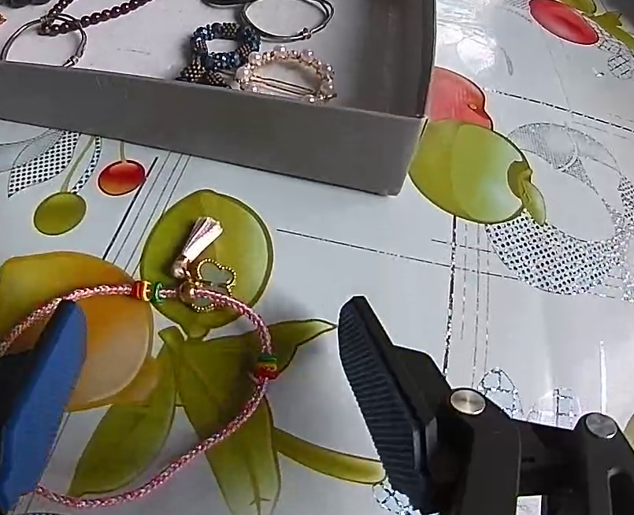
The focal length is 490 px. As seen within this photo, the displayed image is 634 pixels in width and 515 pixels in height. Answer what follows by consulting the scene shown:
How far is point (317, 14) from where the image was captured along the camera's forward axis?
227 millimetres

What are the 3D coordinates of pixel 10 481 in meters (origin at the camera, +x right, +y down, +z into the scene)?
(-0.044, 0.037, 0.058)

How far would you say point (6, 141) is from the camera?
0.168 metres

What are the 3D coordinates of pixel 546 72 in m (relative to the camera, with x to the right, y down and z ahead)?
(0.127, -0.090, 0.225)

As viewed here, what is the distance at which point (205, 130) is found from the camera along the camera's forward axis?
156mm

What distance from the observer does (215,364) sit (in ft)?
0.433

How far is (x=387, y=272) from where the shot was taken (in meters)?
0.154

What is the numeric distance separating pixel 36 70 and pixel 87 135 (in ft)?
0.123

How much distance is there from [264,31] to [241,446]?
18.6 cm

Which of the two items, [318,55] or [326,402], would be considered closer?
[326,402]

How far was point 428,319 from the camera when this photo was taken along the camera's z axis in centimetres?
14.7

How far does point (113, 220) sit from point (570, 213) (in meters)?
0.172

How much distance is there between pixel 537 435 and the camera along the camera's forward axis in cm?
8.1

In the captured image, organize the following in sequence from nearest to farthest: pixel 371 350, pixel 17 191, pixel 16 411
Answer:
pixel 16 411, pixel 371 350, pixel 17 191

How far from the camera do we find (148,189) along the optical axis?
0.162 metres

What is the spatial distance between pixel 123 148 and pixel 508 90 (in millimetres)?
177

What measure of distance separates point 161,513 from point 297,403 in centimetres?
4.7

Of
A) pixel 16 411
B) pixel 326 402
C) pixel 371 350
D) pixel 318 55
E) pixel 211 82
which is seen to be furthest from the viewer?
pixel 318 55

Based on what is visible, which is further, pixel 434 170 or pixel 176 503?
pixel 434 170

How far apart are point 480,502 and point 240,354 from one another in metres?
0.086

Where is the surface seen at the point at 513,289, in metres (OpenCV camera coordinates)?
(0.067, 0.012, 0.155)

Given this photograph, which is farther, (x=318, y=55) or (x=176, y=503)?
(x=318, y=55)

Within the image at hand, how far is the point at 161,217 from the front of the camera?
15.6 cm
